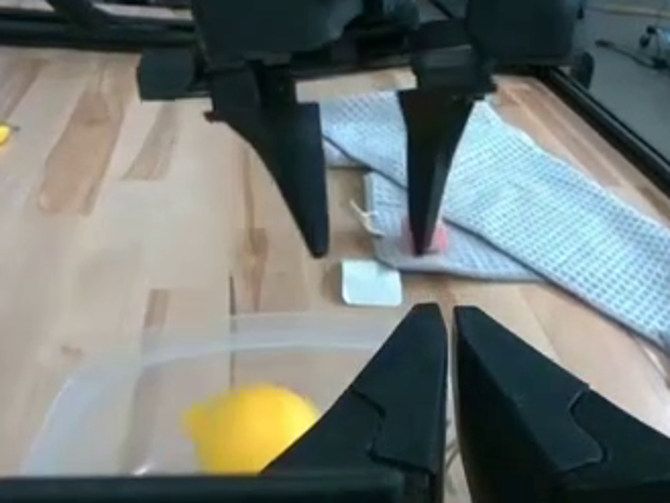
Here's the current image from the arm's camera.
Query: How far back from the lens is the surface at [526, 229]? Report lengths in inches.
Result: 18.4in.
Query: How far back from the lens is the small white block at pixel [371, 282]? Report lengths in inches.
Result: 15.9in.
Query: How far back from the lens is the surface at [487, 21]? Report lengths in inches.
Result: 9.2in.
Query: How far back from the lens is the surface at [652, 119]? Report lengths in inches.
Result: 127.3in.
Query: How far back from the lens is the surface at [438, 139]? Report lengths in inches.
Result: 10.6in.
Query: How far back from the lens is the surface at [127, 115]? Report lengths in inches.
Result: 23.0in.
